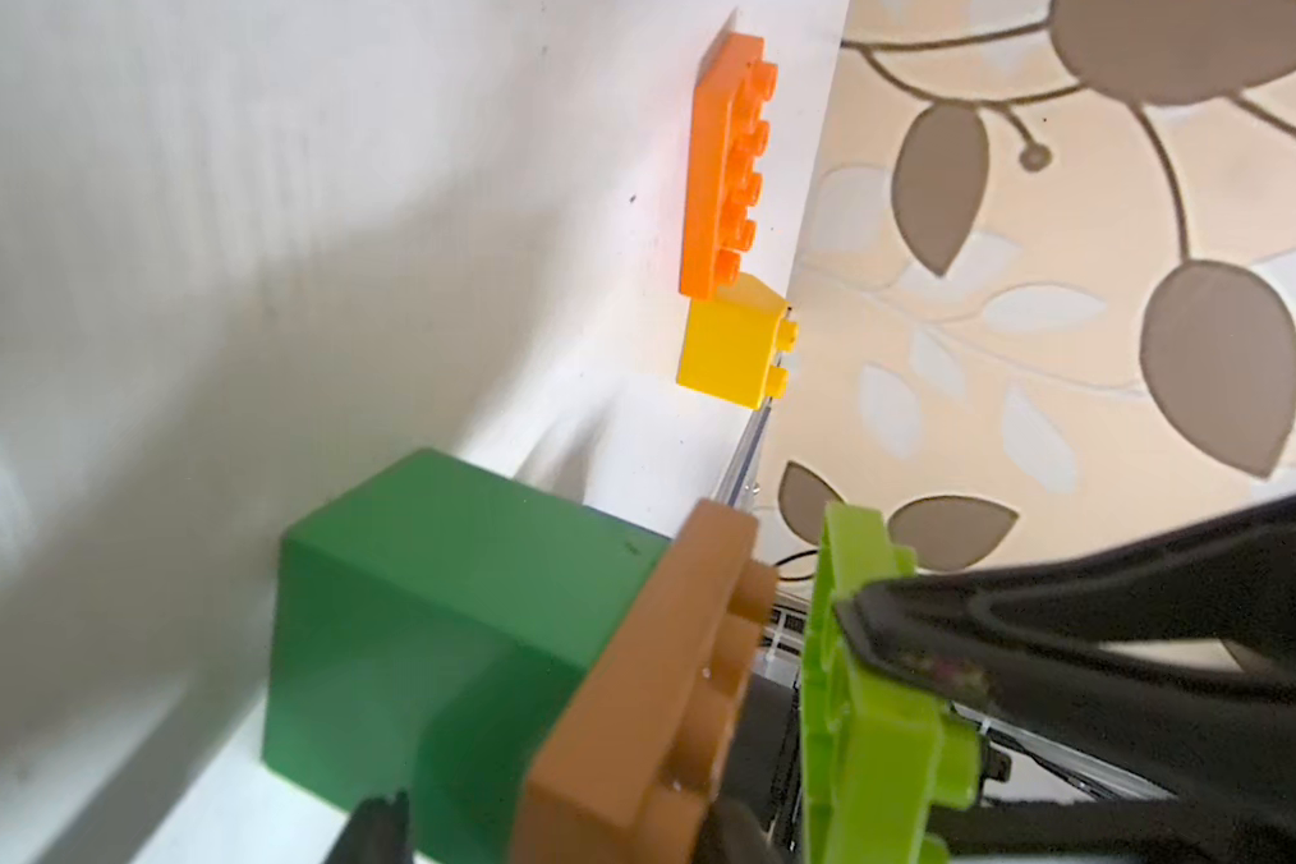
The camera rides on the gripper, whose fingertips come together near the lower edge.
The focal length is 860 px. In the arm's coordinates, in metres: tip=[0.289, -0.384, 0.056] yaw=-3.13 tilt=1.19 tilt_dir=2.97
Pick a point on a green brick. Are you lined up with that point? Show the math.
Green brick: at (433, 643)
Where the gripper would land if lowered vertically: (470, 807)
Offset right in the image: about 0.006 m (as if seen from straight overhead; perspective puts the point's pixel left of the landing spot)
Offset up in the image: about 0.018 m
Image right, in the arm's axes = (cos(yaw), sin(yaw)) = (cos(-3.13), sin(-3.13)) = (-1.000, -0.012)
Image up, in the arm's axes = (-sin(yaw), cos(yaw)) = (0.012, -1.000)
Move = offset right * image right + offset up * image up = 0.006 * (-1.000, -0.012) + 0.018 * (0.012, -1.000) = (-0.006, -0.018) m
Target = tip + move = (0.289, -0.384) + (-0.006, -0.018) = (0.283, -0.402) m
Distance to move = sqrt((-0.006)^2 + (-0.018)^2) = 0.019 m
Lined up (within 0.02 m)? 0.019 < 0.02, so yes
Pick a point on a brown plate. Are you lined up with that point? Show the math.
Brown plate: at (603, 791)
Where the gripper would land if lowered vertically: (470, 807)
Offset right in the image: about -0.007 m (as if seen from straight overhead; perspective puts the point's pixel right of the landing spot)
Offset up in the image: about 0.027 m
Image right, in the arm's axes = (cos(yaw), sin(yaw)) = (cos(-3.13), sin(-3.13)) = (-1.000, -0.012)
Image up, in the arm's axes = (-sin(yaw), cos(yaw)) = (0.012, -1.000)
Move = offset right * image right + offset up * image up = -0.007 * (-1.000, -0.012) + 0.027 * (0.012, -1.000) = (0.007, -0.027) m
Target = tip + move = (0.289, -0.384) + (0.007, -0.027) = (0.296, -0.411) m
Distance to move = sqrt(0.007^2 + (-0.027)^2) = 0.028 m
Lined up (within 0.02 m)? 0.028 >= 0.02, so no
